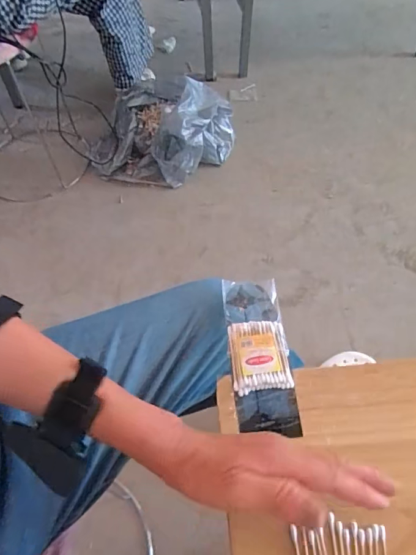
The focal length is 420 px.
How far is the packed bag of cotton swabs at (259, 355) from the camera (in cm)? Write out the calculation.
Edge pixels: (271, 280), (288, 437)
Real size ≈ 16.8 cm
Apparent size = √((288 - 271)² + (437 - 280)²) = 158 px
Distance from the camera = focal length · real size / apparent size = 420 · 16.8 / 158 = 44.7 cm
